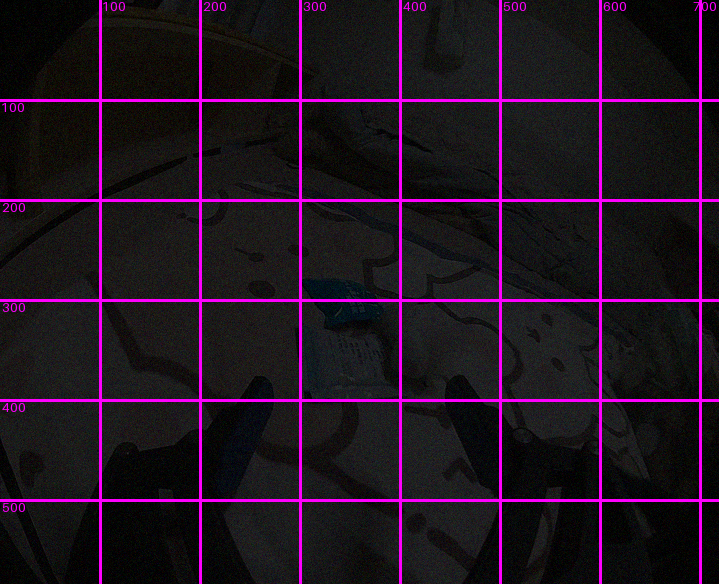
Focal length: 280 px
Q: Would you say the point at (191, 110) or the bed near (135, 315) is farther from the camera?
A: The point at (191, 110).
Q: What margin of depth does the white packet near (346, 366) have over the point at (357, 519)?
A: Roughly 8.0 cm.
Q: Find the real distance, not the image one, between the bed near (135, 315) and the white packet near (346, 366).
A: Roughly 15.9 cm.
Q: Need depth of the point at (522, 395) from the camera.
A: Roughly 23.5 cm.
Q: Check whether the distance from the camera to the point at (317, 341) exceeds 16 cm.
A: Yes.
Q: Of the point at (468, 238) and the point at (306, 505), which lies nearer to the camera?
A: The point at (306, 505).
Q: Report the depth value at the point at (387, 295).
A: Roughly 29.5 cm.
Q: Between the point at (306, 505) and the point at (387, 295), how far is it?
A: Roughly 22.1 cm.
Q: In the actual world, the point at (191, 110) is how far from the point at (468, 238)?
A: Roughly 90.6 cm.
